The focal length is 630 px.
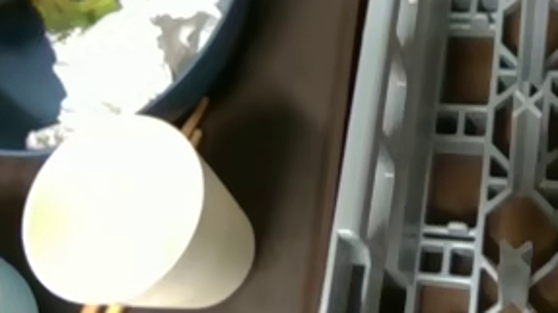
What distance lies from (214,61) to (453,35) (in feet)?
0.40

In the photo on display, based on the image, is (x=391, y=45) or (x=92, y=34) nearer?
(x=391, y=45)

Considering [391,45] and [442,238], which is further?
[442,238]

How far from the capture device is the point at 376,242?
0.743 ft

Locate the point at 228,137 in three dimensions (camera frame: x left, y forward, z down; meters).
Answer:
(0.025, 0.349, -0.010)

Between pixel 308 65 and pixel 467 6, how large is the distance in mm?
90

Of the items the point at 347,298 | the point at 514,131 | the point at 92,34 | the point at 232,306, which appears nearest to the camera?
the point at 347,298

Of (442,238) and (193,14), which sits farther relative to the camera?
(193,14)

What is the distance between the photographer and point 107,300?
24.2 cm

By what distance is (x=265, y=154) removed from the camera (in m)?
0.34

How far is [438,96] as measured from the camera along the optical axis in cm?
29.8

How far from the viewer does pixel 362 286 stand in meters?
0.22

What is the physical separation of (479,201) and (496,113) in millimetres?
43

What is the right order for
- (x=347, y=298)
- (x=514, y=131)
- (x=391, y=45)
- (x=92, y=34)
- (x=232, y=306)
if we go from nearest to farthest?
(x=347, y=298)
(x=391, y=45)
(x=514, y=131)
(x=232, y=306)
(x=92, y=34)

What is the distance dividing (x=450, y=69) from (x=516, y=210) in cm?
8.2

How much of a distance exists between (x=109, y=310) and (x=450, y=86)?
0.669 feet

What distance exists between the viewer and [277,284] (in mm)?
308

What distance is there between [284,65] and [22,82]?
160mm

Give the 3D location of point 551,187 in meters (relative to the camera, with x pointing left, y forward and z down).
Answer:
(-0.121, 0.267, 0.013)

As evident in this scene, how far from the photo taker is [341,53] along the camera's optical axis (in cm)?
34.4

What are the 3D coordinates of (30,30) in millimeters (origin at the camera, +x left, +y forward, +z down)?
(146, 412, -75)

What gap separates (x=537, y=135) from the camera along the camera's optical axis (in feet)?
0.85

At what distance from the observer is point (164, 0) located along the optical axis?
353 mm
